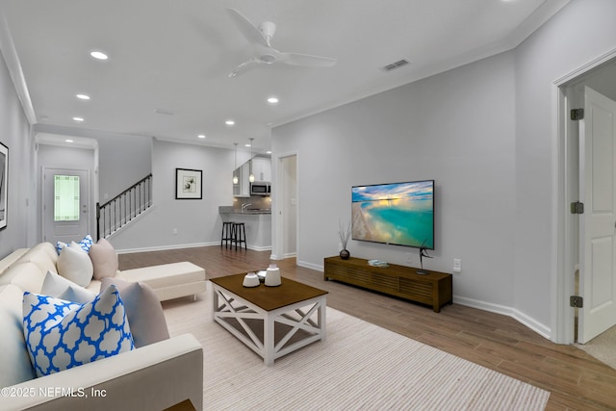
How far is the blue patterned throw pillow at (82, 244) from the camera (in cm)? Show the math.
Opposite edges: (56, 251), (94, 242)
Actual size ≈ 40.2 cm
Size in the image = √((94 − 56)² + (251 − 242)²) = 39 px
Focal length ≈ 300 px
Distance from the camera = focal length × actual size ÷ size in the image = 300 × 40.2 ÷ 39 = 309.2 cm
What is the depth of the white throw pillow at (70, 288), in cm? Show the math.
Opposite edges: (44, 279), (93, 299)
Actual size ≈ 23.9 cm
Size in the image = √((93 − 44)² + (299 − 279)²) = 53 px
Distance from the camera = focal length × actual size ÷ size in the image = 300 × 23.9 ÷ 53 = 135.3 cm
